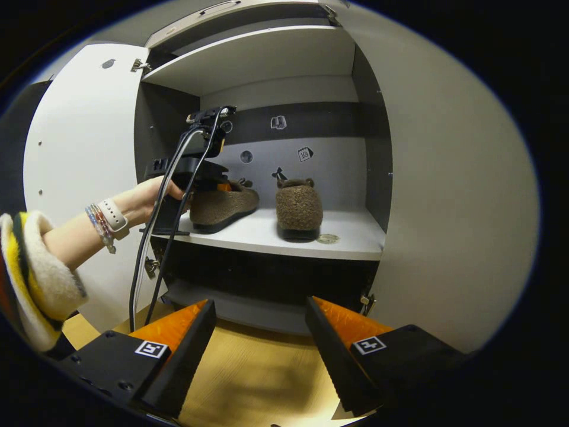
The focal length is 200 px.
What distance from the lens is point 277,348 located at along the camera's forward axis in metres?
0.356

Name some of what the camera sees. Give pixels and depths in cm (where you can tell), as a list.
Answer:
- small round disc [328,238]: 30.0 cm
- cable [144,244]

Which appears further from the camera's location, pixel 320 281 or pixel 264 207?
pixel 264 207

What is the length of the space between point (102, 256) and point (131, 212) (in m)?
0.172

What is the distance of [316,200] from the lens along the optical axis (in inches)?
11.09

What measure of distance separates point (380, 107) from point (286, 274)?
0.502 meters

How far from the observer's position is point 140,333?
6.4 cm

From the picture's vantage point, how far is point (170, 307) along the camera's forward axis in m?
0.471

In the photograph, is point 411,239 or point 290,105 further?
point 290,105

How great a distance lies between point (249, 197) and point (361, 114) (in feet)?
1.300

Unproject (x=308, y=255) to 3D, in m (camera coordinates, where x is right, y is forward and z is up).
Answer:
(0.036, 0.271, -0.069)

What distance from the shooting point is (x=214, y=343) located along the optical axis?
35.8 centimetres

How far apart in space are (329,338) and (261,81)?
662mm

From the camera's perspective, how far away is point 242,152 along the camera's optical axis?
0.535 m

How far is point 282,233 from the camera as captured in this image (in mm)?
332

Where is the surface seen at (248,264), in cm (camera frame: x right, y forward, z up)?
(-10.7, 55.5, -17.7)

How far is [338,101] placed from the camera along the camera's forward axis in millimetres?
428

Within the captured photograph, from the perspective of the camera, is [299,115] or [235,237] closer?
[235,237]
